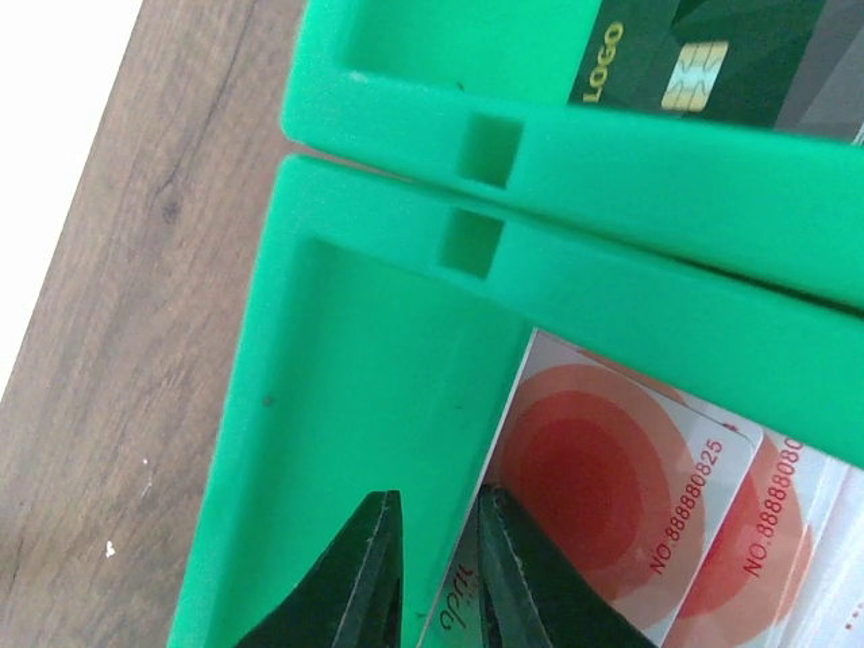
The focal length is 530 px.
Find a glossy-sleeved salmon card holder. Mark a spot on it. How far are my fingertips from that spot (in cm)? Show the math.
Where the fingertips would meet: at (440, 521), depth ≈ 9.5 cm
Glossy-sleeved salmon card holder: at (628, 475), depth ≈ 9.8 cm
Ahead = object depth - fingertip depth = 9.8 - 9.5 = 0.3 cm
Right of the fingertips ≈ 3.5 cm
Down from the fingertips ≈ -0.7 cm
Distance = √(ahead² + right² + down²) = √(0.3² + 3.5² + (-0.7)²) = 3.6 cm
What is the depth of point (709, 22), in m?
0.09
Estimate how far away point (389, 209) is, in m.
0.06
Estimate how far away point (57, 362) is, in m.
0.31
